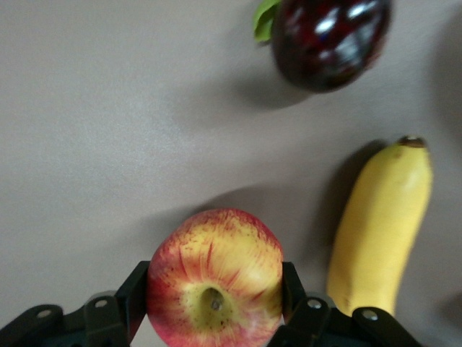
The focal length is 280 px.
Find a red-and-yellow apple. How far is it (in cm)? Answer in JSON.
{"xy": [216, 253], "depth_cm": 12.2}
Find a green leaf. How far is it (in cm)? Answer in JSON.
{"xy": [265, 22], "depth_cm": 14.7}
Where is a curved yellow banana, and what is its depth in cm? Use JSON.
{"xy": [382, 230], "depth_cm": 15.7}
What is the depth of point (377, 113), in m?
0.179
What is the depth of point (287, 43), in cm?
13.2
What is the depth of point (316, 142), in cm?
18.4
